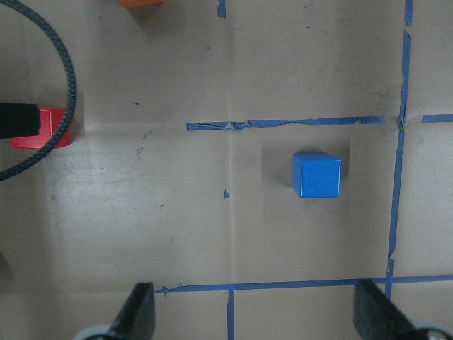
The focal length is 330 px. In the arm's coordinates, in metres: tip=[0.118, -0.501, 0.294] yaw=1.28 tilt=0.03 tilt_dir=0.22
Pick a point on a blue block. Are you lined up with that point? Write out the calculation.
Blue block: at (316, 171)
Spot straight below the gripper: (233, 182)
Offset right in the image ≈ 0.101 m
Offset up in the image ≈ 0.019 m
Image right, in the arm's axes = (cos(yaw), sin(yaw)) = (cos(1.28), sin(1.28)) = (0.287, 0.958)
Image up, in the arm's axes = (-sin(yaw), cos(yaw)) = (-0.958, 0.287)
Move = offset right * image right + offset up * image up = 0.101 * (0.287, 0.958) + 0.019 * (-0.958, 0.287) = (0.011, 0.102) m
Goal = tip + move = (0.118, -0.501) + (0.011, 0.102) = (0.129, -0.399) m
Length of the move = sqrt(0.011^2 + 0.102^2) = 0.103 m
Lined up (within 0.02 m)? 0.103 >= 0.02, so no
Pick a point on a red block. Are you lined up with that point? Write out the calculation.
Red block: at (51, 115)
Spot straight below the gripper: (233, 182)
Offset right in the image ≈ -0.214 m
Offset up in the image ≈ 0.096 m
Image right, in the arm's axes = (cos(yaw), sin(yaw)) = (cos(1.28), sin(1.28)) = (0.287, 0.958)
Image up, in the arm's axes = (-sin(yaw), cos(yaw)) = (-0.958, 0.287)
Move = offset right * image right + offset up * image up = -0.214 * (0.287, 0.958) + 0.096 * (-0.958, 0.287) = (-0.153, -0.177) m
Goal = tip + move = (0.118, -0.501) + (-0.153, -0.177) = (-0.035, -0.678) m
Length of the move = sqrt((-0.153)^2 + (-0.177)^2) = 0.234 m
Lined up (within 0.02 m)? 0.234 >= 0.02, so no
